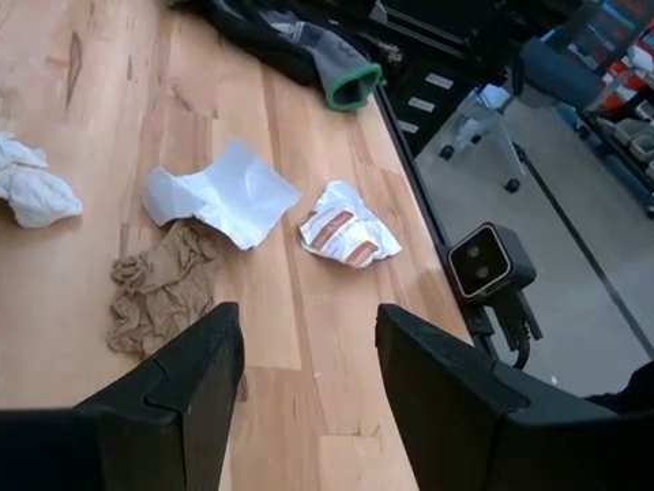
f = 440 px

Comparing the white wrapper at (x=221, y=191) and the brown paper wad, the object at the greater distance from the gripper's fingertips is the white wrapper.
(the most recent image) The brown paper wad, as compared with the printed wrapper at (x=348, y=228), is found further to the left in the image.
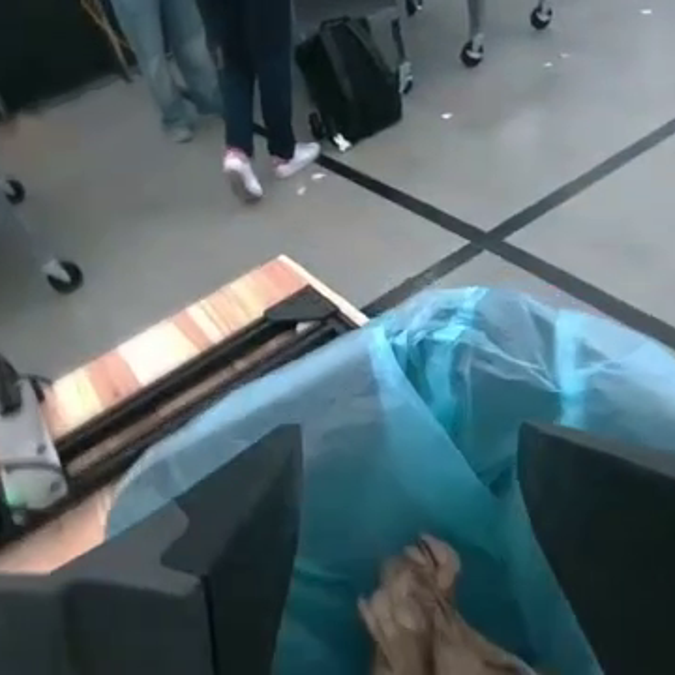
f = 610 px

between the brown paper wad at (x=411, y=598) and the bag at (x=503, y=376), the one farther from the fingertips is the brown paper wad.
